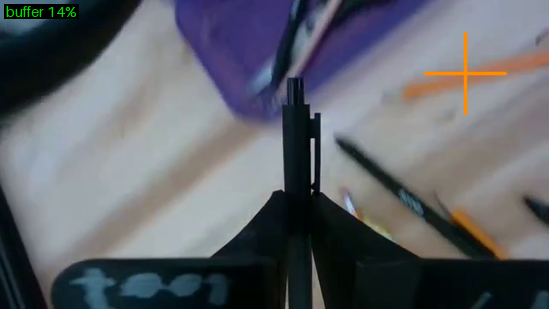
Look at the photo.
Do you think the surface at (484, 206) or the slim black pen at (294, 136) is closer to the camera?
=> The slim black pen at (294, 136).
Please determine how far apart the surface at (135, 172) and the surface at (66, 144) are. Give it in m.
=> 0.118 metres.
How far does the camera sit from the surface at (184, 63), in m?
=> 0.285 metres.
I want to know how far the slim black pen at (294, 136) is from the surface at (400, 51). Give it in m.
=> 0.169 metres.
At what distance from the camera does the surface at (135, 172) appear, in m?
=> 0.299 metres.
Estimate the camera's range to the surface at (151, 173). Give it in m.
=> 0.292 metres.
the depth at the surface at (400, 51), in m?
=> 0.216 metres.
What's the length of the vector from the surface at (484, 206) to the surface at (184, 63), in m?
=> 0.289 metres.
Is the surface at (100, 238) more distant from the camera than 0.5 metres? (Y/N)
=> N.
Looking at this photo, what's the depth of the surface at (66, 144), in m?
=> 0.339 metres.
